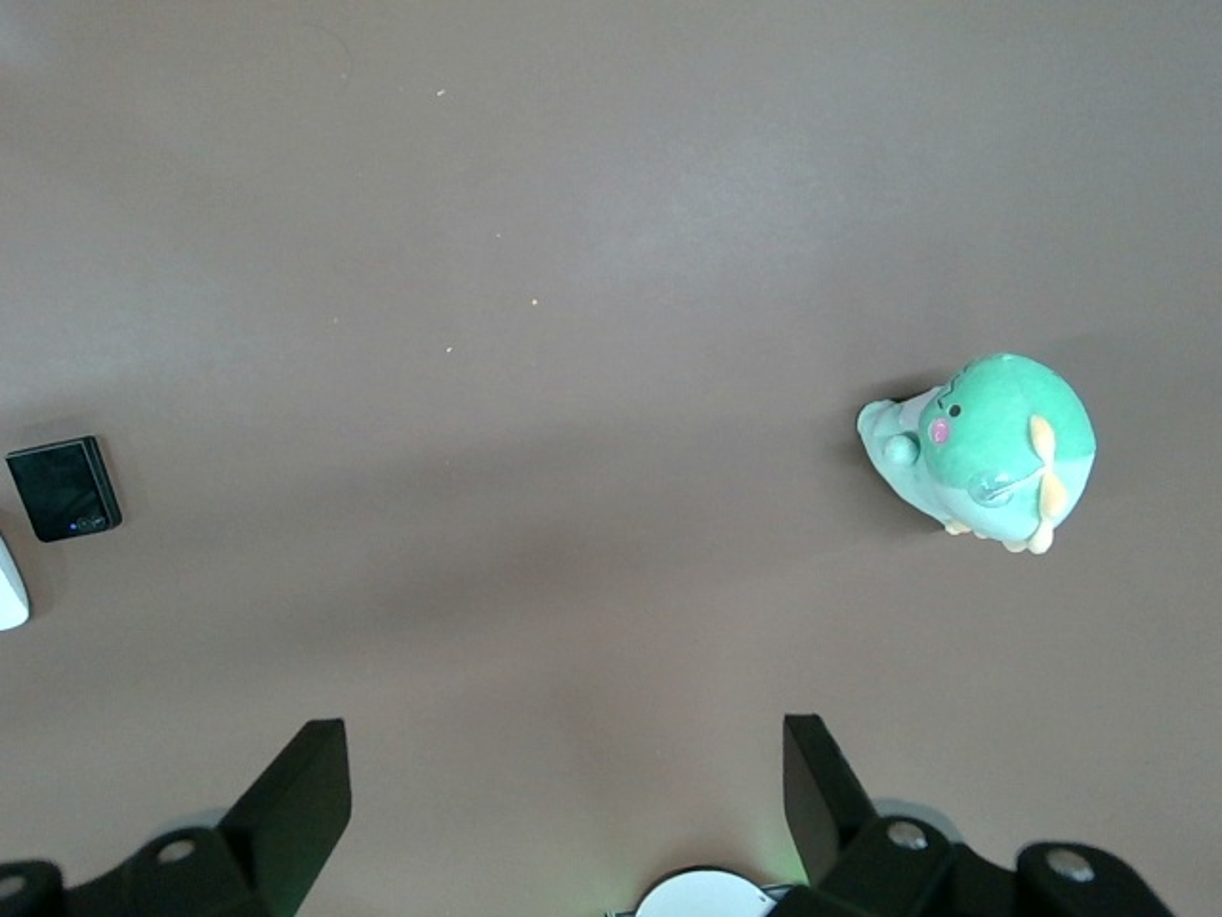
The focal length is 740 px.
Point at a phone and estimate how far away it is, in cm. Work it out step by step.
Pixel: (63, 490)
Edge pixels: (50, 444), (80, 535)
Size in pixels = √((80 − 50)² + (535 − 444)²) = 96 px
Real size ≈ 8.3 cm
Depth = focal length × real size ÷ size in pixels = 740 × 8.3 ÷ 96 = 64.0 cm
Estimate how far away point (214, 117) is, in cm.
58.9
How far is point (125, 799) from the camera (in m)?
0.718
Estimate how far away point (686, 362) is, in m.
0.622
